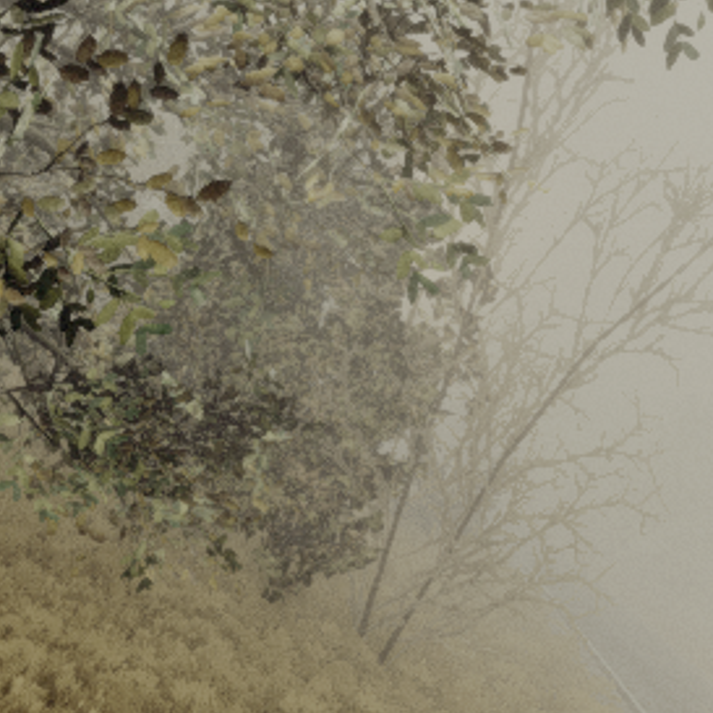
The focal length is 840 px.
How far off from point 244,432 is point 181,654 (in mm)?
2660

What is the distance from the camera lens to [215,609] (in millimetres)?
10396

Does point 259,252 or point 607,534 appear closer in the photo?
point 259,252

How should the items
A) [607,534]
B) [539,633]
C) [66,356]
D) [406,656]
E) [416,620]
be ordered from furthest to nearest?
[607,534], [539,633], [416,620], [406,656], [66,356]

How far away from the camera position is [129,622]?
9.21m

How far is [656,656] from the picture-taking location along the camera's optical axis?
2880 cm

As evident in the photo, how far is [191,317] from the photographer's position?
1000cm

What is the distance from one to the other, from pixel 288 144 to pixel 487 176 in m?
4.57

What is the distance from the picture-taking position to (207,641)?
9690mm

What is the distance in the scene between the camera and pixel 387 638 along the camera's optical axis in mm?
13282

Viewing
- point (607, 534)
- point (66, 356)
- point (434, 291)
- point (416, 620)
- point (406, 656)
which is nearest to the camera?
point (434, 291)

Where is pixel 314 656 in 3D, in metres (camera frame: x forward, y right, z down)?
(11.09, -0.58, 4.24)

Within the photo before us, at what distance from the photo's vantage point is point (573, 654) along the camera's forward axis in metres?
20.2

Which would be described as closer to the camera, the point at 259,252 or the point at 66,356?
the point at 259,252

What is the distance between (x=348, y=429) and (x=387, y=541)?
196cm

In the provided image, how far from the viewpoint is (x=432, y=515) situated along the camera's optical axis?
26.6 m

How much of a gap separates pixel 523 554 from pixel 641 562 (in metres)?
21.7

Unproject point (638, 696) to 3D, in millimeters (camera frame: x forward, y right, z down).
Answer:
(20507, 7336, 8836)

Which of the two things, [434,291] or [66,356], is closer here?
[434,291]

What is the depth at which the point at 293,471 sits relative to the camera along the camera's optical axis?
11860 mm

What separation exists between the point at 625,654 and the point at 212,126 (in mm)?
23272

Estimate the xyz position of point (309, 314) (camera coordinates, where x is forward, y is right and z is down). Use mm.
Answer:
(11896, -659, -452)

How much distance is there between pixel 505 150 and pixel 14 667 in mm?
5610
